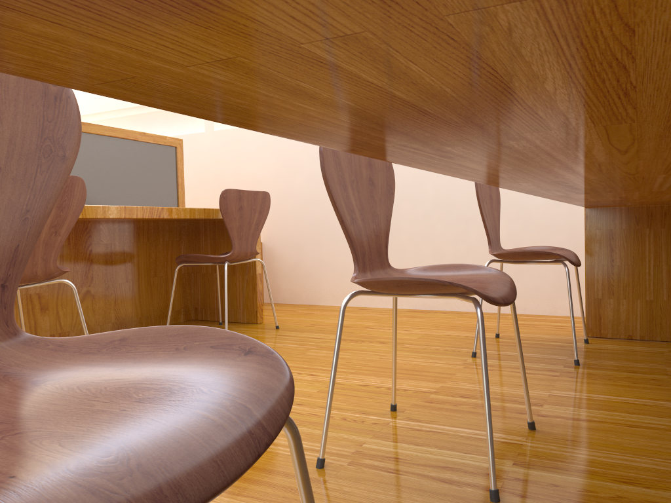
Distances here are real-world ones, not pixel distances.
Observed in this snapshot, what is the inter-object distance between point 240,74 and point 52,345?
48 centimetres

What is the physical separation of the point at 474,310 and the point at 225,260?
4.83 ft

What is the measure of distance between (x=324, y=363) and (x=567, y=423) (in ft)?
3.07

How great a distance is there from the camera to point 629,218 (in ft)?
7.89

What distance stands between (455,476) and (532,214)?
2244 mm

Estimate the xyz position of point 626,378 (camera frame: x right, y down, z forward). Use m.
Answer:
(0.92, 0.40, 1.84)

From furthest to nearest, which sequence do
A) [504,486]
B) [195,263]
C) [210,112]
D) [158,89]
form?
[195,263]
[504,486]
[210,112]
[158,89]

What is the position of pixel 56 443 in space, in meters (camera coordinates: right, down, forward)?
(-0.18, 0.12, 0.37)

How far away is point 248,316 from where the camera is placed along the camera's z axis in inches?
122

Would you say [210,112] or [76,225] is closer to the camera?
[210,112]

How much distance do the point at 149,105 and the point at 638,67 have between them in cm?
21

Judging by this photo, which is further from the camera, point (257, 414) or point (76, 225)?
point (76, 225)

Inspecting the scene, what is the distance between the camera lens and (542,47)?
20cm

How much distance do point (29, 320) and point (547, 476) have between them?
2.11 metres

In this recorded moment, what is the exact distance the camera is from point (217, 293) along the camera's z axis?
9.98 ft

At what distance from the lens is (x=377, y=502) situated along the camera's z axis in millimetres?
1051

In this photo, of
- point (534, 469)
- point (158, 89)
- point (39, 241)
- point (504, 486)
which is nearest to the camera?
point (158, 89)

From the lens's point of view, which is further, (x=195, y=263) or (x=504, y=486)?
(x=195, y=263)

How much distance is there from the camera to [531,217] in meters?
3.14

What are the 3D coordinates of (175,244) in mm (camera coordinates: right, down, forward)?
(-873, -37, 3165)

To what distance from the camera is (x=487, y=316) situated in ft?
10.3

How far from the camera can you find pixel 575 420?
4.80ft

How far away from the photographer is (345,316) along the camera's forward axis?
10.7 feet
